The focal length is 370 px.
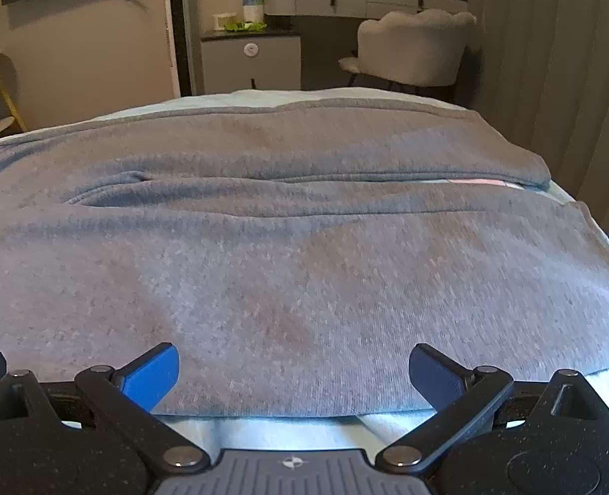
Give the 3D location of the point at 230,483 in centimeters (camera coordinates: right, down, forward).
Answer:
(-1.1, 3.7, 4.9)

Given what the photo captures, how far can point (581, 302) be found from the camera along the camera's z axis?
0.732 feet

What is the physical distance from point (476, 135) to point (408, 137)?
0.141 meters

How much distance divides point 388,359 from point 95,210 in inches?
11.24

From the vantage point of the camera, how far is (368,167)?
0.379 m

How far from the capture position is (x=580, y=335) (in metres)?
0.197

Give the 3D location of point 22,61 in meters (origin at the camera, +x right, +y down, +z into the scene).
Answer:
(-1.516, -1.035, 1.391)

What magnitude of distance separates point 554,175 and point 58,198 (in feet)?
4.087

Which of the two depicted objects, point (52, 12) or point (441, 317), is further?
point (52, 12)

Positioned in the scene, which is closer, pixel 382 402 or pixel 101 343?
pixel 382 402

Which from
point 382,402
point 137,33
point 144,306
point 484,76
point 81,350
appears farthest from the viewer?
point 137,33

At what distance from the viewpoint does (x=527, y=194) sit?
363 millimetres

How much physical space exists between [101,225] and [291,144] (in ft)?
0.763

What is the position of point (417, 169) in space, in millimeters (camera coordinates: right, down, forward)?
(123, -85, 387)

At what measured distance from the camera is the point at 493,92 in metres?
1.233

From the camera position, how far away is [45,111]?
5.200ft

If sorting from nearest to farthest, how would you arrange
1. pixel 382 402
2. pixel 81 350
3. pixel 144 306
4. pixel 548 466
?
1. pixel 548 466
2. pixel 382 402
3. pixel 81 350
4. pixel 144 306

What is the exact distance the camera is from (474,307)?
233 mm

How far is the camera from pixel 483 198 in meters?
0.345

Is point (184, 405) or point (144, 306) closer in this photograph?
point (184, 405)

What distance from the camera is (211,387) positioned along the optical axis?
0.615 ft

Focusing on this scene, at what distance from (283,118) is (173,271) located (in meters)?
0.309

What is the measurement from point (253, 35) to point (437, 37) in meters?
0.692
